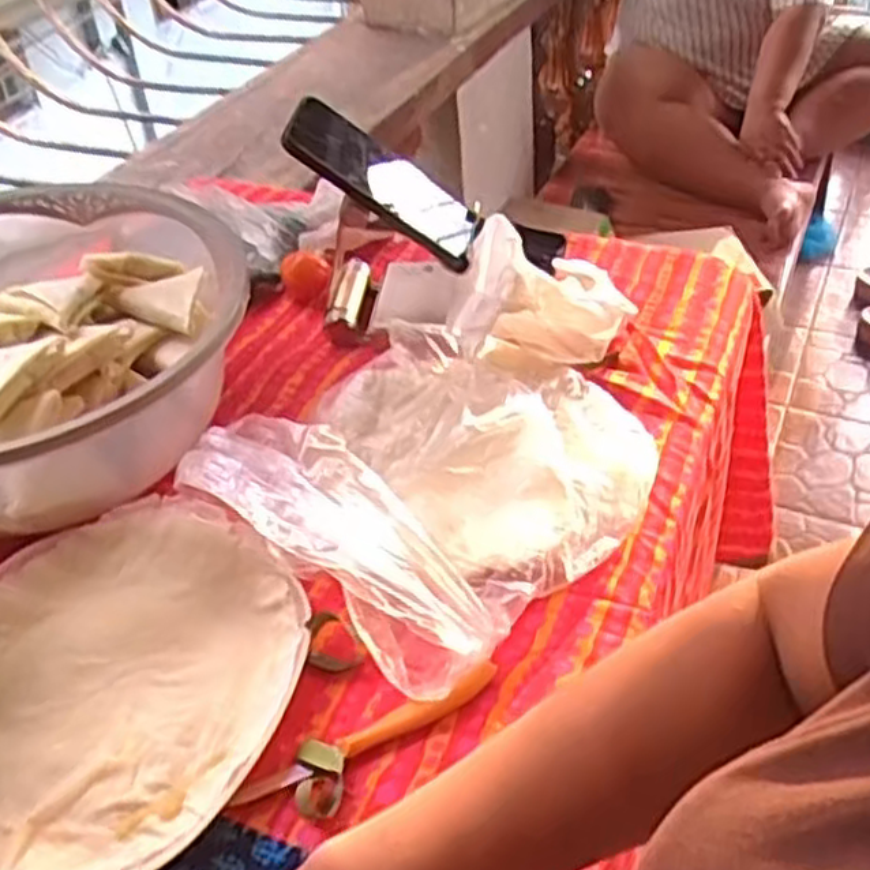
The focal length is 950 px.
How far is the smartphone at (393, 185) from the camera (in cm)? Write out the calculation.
Opposite edges: (290, 120), (472, 244)
Actual span across the view: about 16.5 cm
Span in the image = sqrt((472 - 290)^2 + (244 - 120)^2) = 220 px
Depth = focal length * actual span / span in the image = 950 * 16.5 / 220 = 71.2 cm
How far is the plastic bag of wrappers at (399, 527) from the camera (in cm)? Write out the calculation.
Opposite edges: (235, 420), (487, 657)
Actual span across the view: about 21.8 cm
Span in the image = sqrt((487 - 235)^2 + (657 - 420)^2) = 346 px
Depth = focal length * actual span / span in the image = 950 * 21.8 / 346 = 59.9 cm
